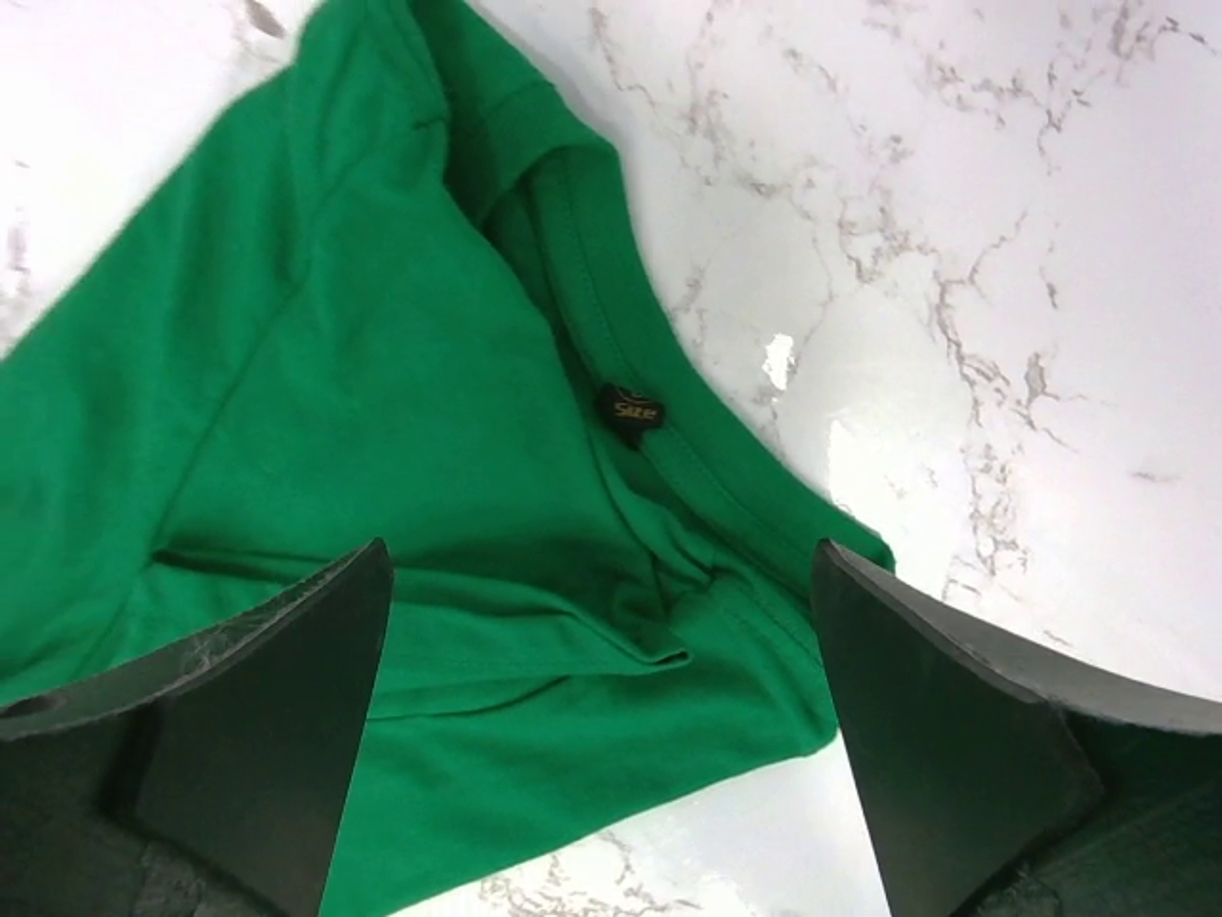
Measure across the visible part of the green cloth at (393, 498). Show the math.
Real size ≈ 23.4 cm
Edge pixels: (114, 243), (705, 784)
Size in the image = √((705 − 114)² + (784 − 243)²) = 801 px
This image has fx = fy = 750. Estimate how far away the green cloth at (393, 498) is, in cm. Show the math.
Distance = focal length × real size ÷ size in the image = 750 × 23.4 ÷ 801 = 21.9 cm
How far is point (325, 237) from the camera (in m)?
0.197
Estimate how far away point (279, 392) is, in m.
0.211
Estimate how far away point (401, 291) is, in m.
0.198
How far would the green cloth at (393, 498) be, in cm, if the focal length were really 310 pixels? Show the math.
Distance = focal length × real size ÷ size in the image = 310 × 23.4 ÷ 801 = 9.1 cm
